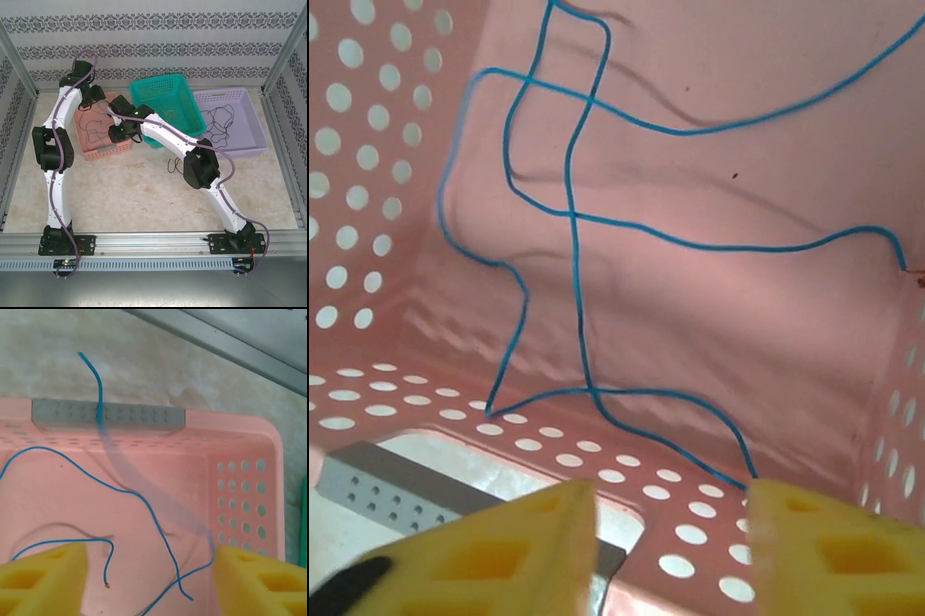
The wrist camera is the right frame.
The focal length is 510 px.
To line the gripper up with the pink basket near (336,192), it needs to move 12 cm to the left.
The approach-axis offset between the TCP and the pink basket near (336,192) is 11 cm.
